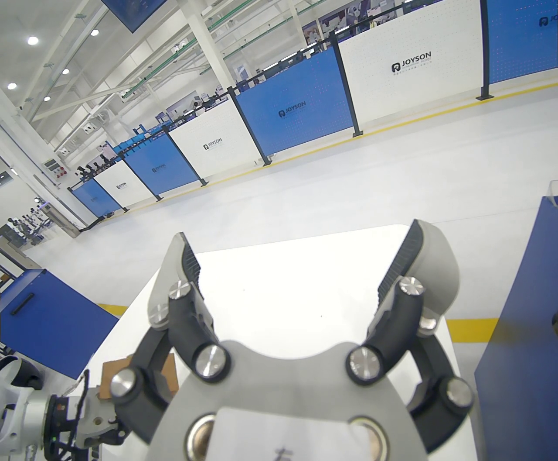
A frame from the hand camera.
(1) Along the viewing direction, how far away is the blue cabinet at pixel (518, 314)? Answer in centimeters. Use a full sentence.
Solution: Measured from the camera, the blue cabinet at pixel (518, 314) is 34.2 centimeters away.
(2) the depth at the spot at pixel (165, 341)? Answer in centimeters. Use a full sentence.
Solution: The spot at pixel (165, 341) has a depth from the camera of 7.6 centimeters.
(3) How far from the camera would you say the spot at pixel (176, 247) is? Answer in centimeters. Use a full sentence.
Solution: In this image, the depth of the spot at pixel (176, 247) is roughly 10.2 centimeters.
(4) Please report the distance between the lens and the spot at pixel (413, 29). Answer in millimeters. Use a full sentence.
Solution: The spot at pixel (413, 29) lies at roughly 2092 millimeters from the camera.
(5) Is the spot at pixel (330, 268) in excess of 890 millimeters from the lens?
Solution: no
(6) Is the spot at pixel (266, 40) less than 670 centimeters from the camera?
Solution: yes
